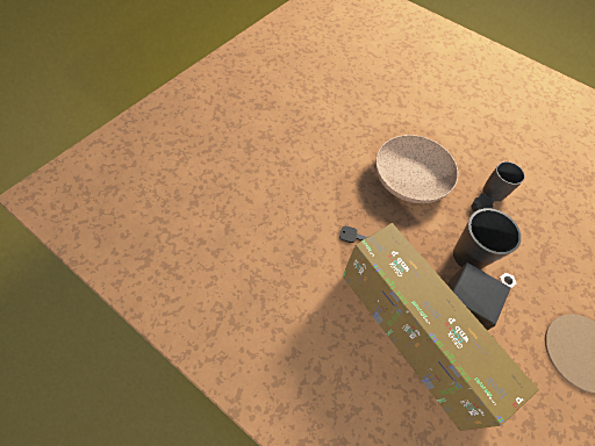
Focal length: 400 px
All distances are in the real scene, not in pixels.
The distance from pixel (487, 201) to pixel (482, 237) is 71 millimeters.
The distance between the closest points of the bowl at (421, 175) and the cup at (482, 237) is 59 millimeters.
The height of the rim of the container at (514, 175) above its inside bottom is 48 millimeters.
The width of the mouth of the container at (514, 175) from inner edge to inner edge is 39 millimeters.
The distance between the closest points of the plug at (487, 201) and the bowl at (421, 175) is 39 millimeters.
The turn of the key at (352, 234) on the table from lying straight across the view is 17 deg.
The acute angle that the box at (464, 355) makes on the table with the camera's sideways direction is 56 deg.
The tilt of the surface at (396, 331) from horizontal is 90 deg.
